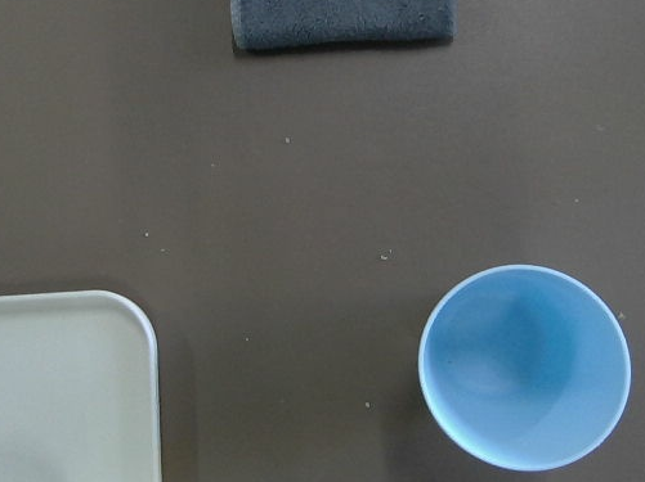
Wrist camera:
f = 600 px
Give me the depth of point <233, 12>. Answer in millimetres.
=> 323
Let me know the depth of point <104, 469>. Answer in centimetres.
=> 33.1
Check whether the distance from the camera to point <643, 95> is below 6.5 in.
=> no
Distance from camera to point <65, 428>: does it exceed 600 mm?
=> no
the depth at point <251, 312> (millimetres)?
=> 328
